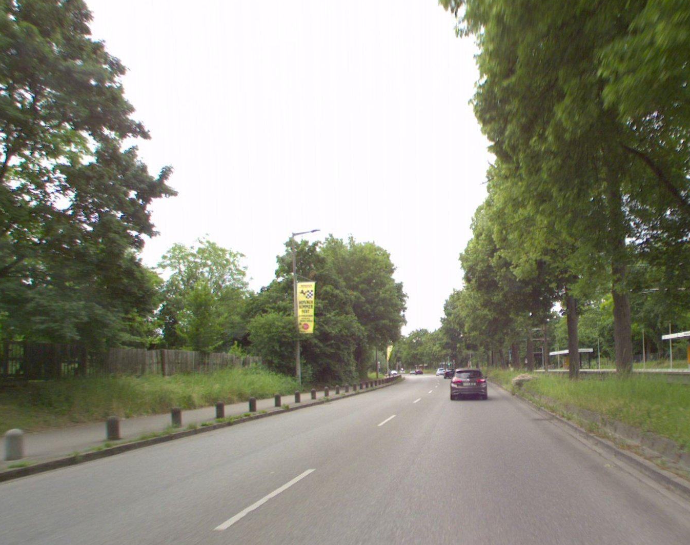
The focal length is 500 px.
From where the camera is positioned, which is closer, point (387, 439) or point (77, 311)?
point (387, 439)

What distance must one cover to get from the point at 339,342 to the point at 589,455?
3348cm

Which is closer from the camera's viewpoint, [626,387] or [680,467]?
[680,467]

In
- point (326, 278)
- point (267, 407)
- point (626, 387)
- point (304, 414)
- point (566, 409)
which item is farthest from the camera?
point (326, 278)

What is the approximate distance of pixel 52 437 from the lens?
1377cm

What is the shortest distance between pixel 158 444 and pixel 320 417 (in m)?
5.87

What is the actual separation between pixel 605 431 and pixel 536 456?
1.82 meters

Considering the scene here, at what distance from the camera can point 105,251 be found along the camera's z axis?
54.6 feet

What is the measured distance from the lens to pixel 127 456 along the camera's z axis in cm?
1092

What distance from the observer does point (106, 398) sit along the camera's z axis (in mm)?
18064

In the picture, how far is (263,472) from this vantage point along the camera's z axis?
759 cm

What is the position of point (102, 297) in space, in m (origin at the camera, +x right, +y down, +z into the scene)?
(-7.81, 1.00, 18.99)

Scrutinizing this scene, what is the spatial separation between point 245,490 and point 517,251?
11.1 m

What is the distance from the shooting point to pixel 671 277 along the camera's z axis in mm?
9811

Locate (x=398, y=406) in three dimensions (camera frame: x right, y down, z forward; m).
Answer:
(2.14, 5.32, 19.65)

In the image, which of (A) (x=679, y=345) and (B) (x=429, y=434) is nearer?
(B) (x=429, y=434)

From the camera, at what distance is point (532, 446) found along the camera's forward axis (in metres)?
8.64

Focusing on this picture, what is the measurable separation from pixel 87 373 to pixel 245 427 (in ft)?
26.5

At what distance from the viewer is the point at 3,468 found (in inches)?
364

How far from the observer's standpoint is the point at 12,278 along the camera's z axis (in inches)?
712

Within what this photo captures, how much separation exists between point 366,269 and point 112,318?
145ft

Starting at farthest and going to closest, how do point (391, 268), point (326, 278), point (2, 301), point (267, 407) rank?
point (391, 268) > point (326, 278) > point (267, 407) > point (2, 301)

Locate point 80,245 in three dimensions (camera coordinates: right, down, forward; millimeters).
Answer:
(-7348, -558, 16879)
